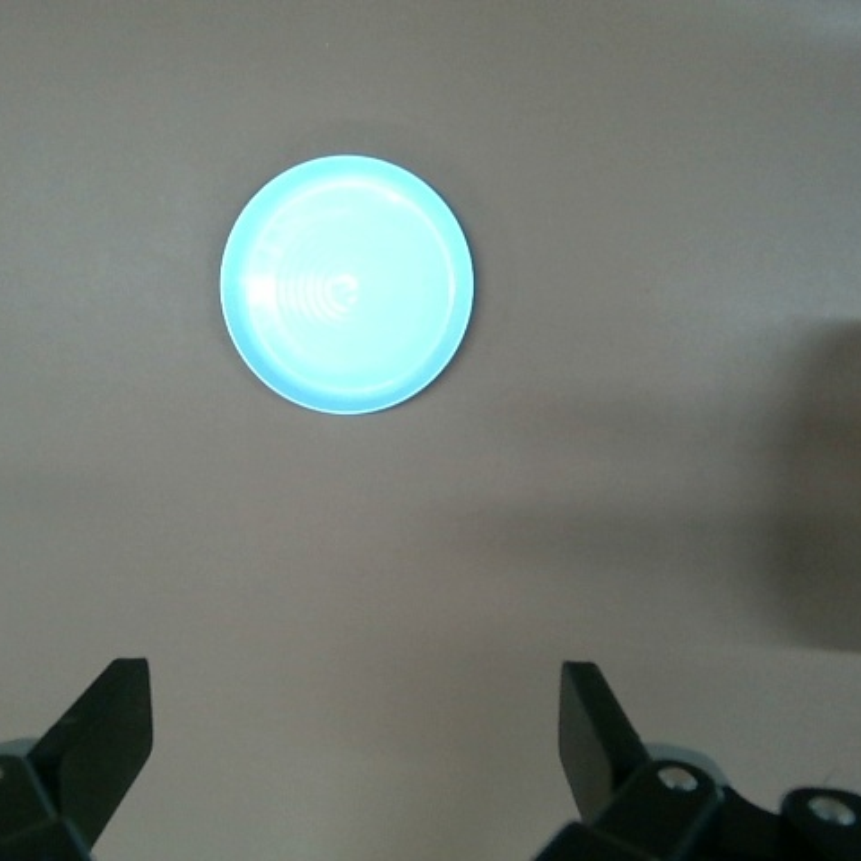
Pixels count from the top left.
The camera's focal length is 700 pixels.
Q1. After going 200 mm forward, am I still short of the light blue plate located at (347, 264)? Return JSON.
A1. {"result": true}

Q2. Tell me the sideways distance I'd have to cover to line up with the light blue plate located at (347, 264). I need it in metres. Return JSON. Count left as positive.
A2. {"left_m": 0.029}

